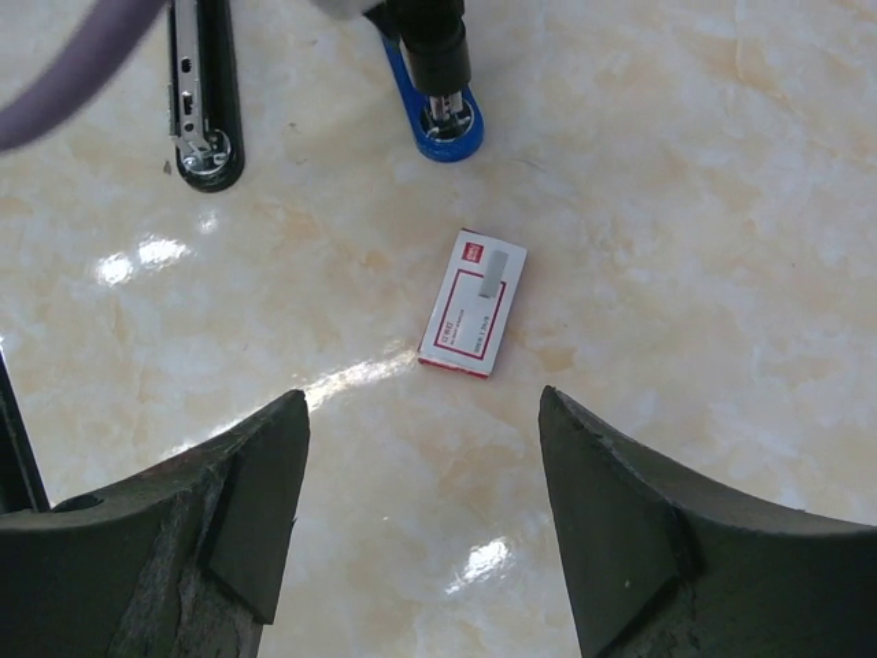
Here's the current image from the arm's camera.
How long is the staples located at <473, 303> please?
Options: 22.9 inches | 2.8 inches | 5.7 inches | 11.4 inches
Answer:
2.8 inches
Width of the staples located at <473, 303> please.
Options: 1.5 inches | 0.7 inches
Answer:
1.5 inches
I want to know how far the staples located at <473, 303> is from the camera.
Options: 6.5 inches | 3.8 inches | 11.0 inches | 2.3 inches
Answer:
11.0 inches
